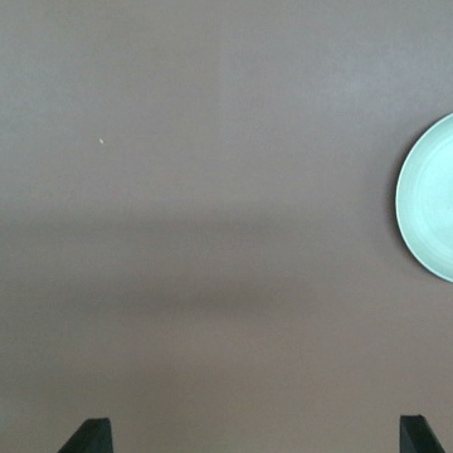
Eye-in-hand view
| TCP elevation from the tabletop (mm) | 483 |
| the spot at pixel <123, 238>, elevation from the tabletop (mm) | 0 |
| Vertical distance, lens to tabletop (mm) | 629 |
